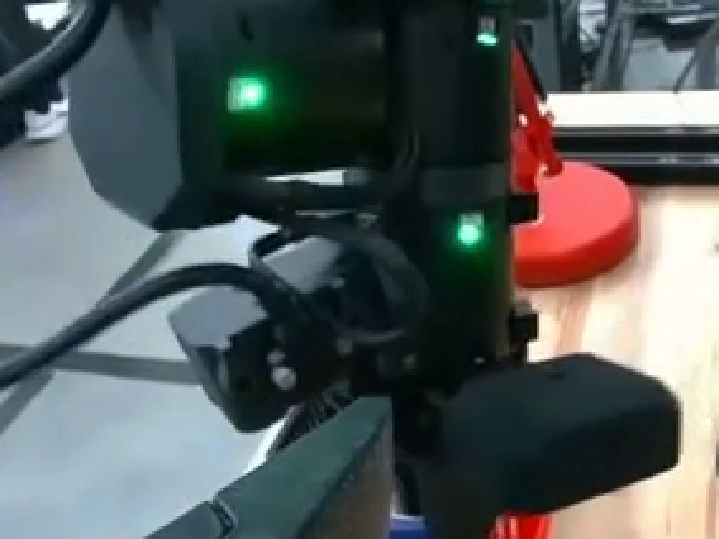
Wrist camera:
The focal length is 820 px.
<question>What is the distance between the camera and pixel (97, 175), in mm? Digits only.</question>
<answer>239</answer>
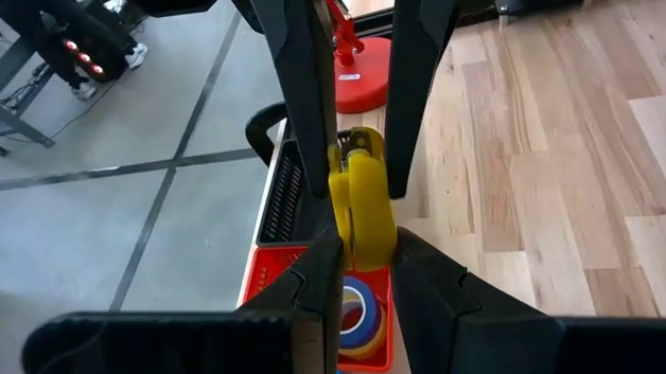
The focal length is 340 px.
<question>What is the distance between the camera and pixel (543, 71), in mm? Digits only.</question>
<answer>454</answer>
